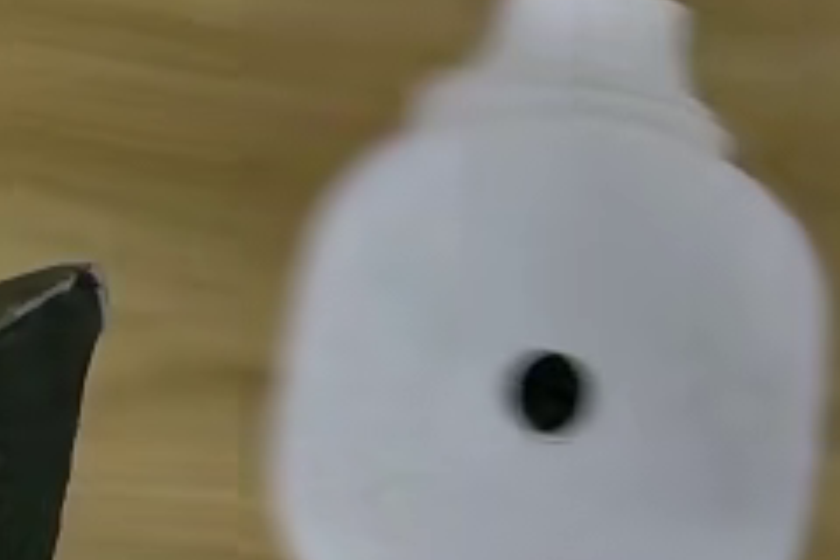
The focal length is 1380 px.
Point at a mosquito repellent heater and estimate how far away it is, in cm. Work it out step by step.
Location: (551, 379)
Opposite edges: (296, 291), (824, 357)
Apparent size = √((824 - 296)² + (357 - 291)²) = 532 px
Real size ≈ 5.4 cm
Distance from the camera = focal length · real size / apparent size = 1380 · 5.4 / 532 = 14.0 cm
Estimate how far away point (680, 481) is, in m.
0.138
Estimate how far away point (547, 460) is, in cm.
13.8
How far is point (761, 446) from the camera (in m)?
0.139
